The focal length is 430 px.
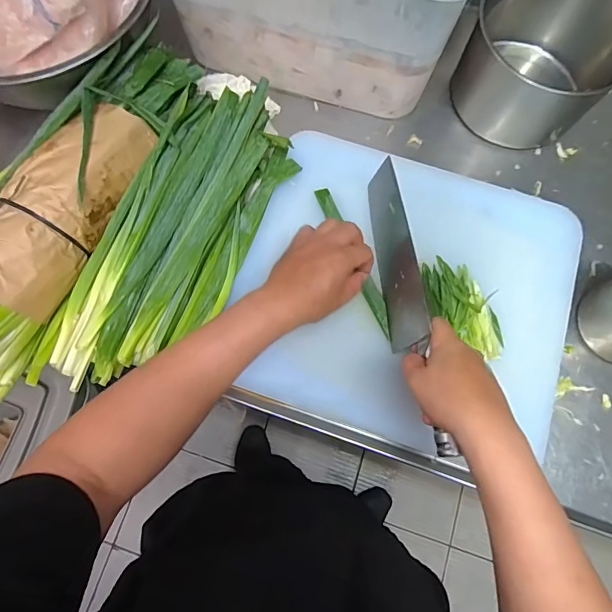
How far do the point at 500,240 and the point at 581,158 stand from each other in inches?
8.26

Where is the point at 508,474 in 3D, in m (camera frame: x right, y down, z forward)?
(0.153, 0.127, 0.334)

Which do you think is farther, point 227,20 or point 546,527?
point 227,20

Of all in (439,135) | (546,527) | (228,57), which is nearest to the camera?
(546,527)

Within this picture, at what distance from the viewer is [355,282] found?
1.531ft

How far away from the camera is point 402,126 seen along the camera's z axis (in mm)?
608

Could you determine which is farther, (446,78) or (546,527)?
(446,78)

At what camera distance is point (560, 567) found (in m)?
0.31

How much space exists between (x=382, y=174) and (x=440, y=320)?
0.627ft

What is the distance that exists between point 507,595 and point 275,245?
1.323ft

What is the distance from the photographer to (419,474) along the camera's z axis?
122.4cm

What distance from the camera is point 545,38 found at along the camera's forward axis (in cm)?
58.5

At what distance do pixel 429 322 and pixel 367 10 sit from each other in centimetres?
34.1

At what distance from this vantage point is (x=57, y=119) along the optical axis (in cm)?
48.0

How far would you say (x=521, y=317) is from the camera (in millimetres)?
514

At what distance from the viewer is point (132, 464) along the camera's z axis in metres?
0.34

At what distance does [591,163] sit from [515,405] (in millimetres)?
373

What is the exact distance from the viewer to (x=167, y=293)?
0.48 metres

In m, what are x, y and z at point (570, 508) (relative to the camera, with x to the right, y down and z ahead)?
(0.295, 0.226, 0.496)

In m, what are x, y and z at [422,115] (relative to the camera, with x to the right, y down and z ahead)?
(0.175, -0.289, 0.658)

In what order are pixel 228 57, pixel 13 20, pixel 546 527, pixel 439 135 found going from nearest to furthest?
pixel 546 527 → pixel 13 20 → pixel 228 57 → pixel 439 135

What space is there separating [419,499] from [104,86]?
1.21 meters

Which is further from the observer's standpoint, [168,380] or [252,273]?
[252,273]
